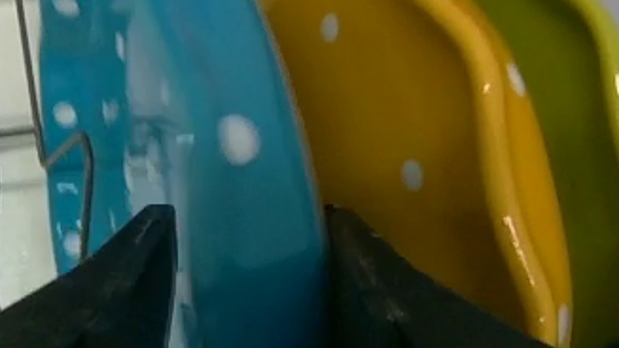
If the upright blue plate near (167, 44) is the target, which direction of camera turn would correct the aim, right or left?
left
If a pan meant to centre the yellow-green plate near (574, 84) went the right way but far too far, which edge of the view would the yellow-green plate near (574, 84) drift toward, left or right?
left
